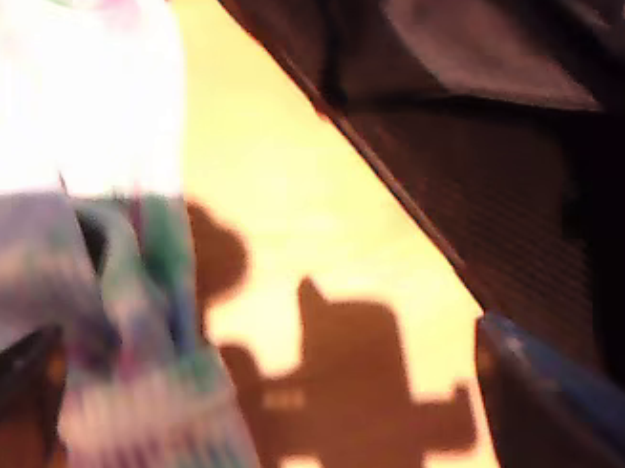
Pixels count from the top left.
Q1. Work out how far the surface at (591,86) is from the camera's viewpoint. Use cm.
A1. 28.1

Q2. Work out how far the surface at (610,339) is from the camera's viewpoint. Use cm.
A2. 28.6

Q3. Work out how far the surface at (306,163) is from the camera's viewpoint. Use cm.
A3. 30.4

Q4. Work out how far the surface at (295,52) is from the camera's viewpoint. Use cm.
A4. 30.8

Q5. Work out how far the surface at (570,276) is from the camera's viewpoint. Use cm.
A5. 29.1

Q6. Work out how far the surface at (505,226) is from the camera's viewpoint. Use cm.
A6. 29.5

